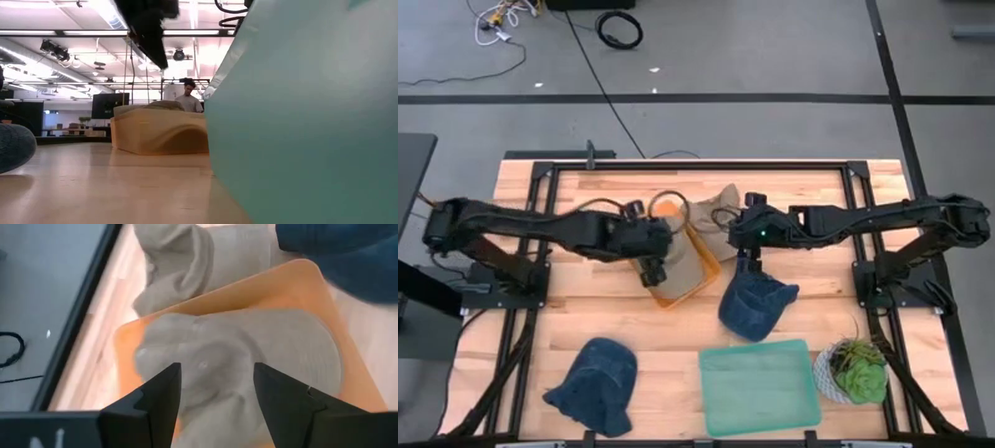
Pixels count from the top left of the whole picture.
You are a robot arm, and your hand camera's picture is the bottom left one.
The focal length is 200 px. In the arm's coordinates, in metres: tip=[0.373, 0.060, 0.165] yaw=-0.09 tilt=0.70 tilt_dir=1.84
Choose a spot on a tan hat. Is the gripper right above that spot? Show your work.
Tan hat: pixel (242, 358)
Where the gripper would land: (235, 382)
Error right in the picture ≈ 0.007 m
Error up in the picture ≈ 0.019 m
Picture right, in the arm's axes = (cos(yaw), sin(yaw)) = (cos(-0.09), sin(-0.09)) = (0.996, -0.090)
Picture up, in the arm's axes = (-sin(yaw), cos(yaw)) = (0.090, 0.996)
Move = error right × picture right + error up × picture up = 0.007 × (0.996, -0.090) + 0.019 × (0.090, 0.996) = (0.009, 0.018) m
New position = tip + move = (0.373, 0.060) + (0.009, 0.018) = (0.382, 0.078) m
Distance to move = √(0.009² + 0.018²) = 0.02012 m
Lined up (within 0.02 m)? 0.02012 ≥ 0.02, so no
